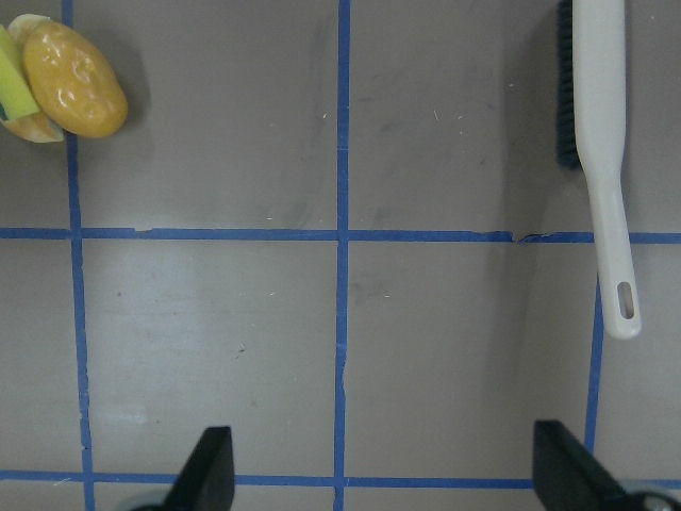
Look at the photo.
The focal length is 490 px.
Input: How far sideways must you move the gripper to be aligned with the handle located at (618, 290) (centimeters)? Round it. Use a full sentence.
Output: The left-right offset of the handle located at (618, 290) with respect to the end effector is 20 centimeters to the right.
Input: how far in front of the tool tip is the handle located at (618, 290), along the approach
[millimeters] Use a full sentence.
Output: The along-axis distance from the fingertips to the handle located at (618, 290) works out to 219 millimeters.
